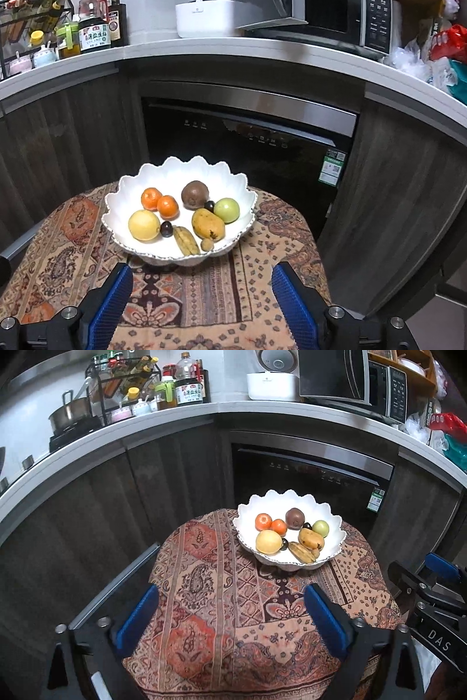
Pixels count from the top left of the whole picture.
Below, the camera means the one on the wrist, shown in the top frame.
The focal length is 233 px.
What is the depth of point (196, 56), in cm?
48.0
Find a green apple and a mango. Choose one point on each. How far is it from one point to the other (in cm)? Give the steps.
Green apple: at (226, 210), depth ≈ 42.5 cm
Mango: at (207, 223), depth ≈ 40.5 cm
Gap in the image plane ≈ 4.2 cm
Depth gap = 42.5 - 40.5 = 2.0 cm
Distance = √(gap in the image plane² + depth gap²) = √(4.2² + 2.0²) = 4.7 cm
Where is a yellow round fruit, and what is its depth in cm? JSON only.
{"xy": [144, 224], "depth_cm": 39.4}
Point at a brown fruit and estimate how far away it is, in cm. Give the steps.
Position in the image: (195, 193)
Edges: (181, 199), (208, 190)
Size in the image = √((208 - 181)² + (199 - 190)²) = 28 px
True size ≈ 5.6 cm
Distance from the camera = focal length × true size / size in the image = 233 × 5.6 / 28 = 46.6 cm
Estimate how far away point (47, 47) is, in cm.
53.2
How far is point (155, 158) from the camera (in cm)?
77.2
